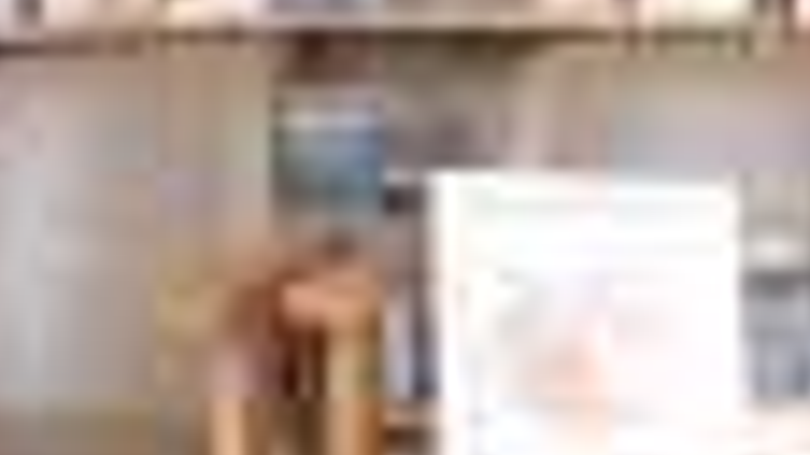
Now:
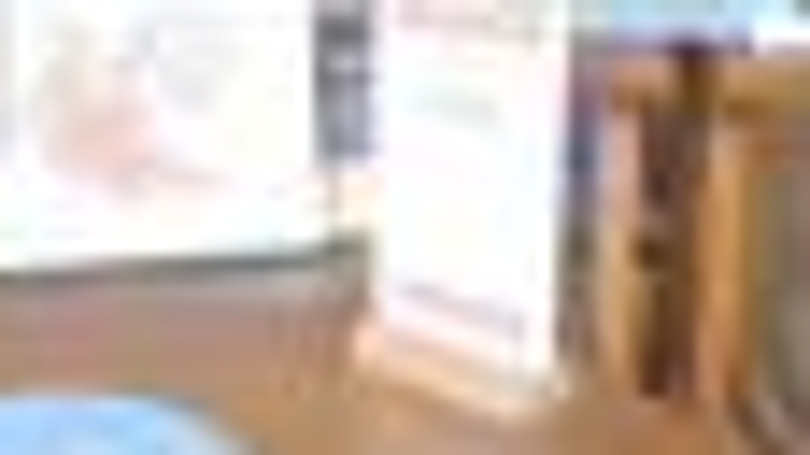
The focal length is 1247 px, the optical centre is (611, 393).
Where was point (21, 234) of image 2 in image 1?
out of view
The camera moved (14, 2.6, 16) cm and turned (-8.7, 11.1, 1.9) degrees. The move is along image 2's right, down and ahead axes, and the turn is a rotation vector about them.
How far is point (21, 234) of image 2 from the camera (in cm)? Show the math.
Same point in image 1: out of view, so can't triangulate
Estimated depth ≈ 88.5 cm
